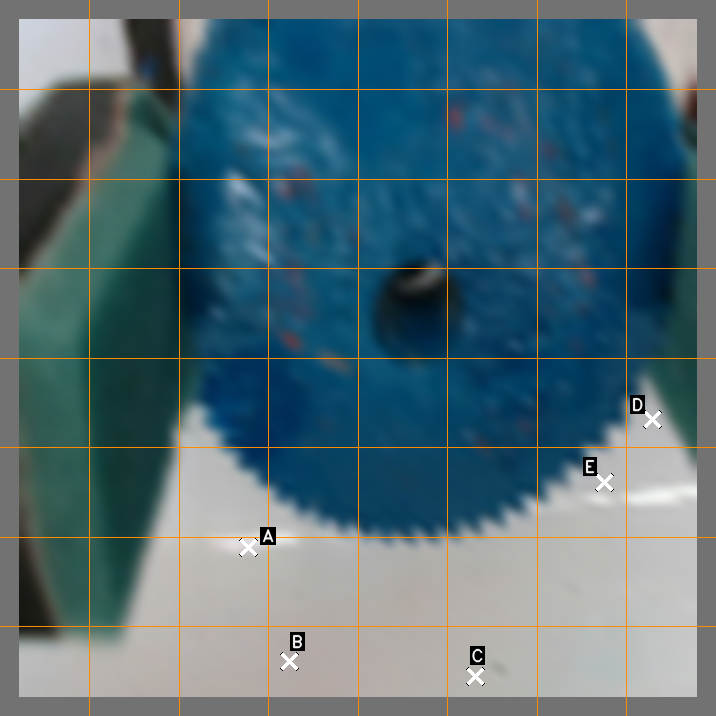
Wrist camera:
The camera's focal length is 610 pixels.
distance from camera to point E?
38.1 cm

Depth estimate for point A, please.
40.0 cm

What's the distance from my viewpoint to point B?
41.5 cm

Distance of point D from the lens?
36.9 cm

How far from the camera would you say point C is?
41.0 cm

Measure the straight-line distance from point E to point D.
5.4 cm

